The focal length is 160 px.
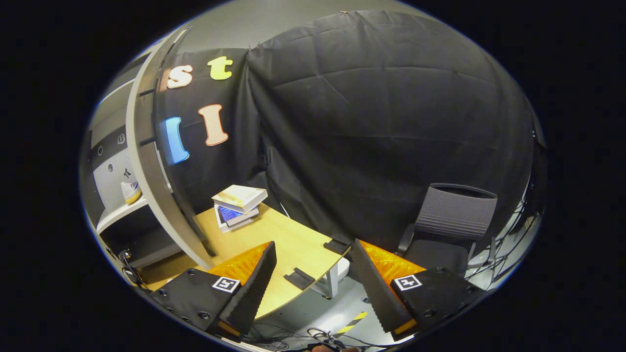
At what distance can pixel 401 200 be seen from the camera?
637 mm

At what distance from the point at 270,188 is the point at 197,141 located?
62.7 centimetres

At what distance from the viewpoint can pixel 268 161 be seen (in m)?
1.046

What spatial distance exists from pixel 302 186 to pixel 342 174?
0.310 m

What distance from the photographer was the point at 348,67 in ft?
1.653

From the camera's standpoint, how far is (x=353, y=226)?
834 millimetres

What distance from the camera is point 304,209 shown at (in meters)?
1.001

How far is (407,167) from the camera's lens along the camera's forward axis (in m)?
0.567

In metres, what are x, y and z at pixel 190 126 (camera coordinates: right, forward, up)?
(-0.722, 0.651, 0.352)

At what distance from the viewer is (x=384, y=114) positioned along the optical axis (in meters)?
0.526

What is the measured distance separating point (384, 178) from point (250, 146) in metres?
0.864

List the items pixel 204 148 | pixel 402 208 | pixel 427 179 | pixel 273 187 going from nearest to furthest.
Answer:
pixel 427 179
pixel 402 208
pixel 204 148
pixel 273 187

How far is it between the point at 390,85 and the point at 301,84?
44.0 centimetres

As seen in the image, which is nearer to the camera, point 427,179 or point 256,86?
point 427,179

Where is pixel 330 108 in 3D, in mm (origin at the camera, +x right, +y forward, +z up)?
(79, 640, 370)

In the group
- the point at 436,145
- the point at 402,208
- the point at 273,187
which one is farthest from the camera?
the point at 273,187

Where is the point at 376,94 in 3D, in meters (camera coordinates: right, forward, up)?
(0.257, 0.504, 0.394)

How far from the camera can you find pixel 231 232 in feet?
1.900

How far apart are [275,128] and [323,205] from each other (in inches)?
23.90

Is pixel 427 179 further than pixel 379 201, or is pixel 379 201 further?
pixel 379 201

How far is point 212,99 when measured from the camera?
28.29 inches

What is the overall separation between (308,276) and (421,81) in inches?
34.65

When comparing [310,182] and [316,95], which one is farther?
[310,182]
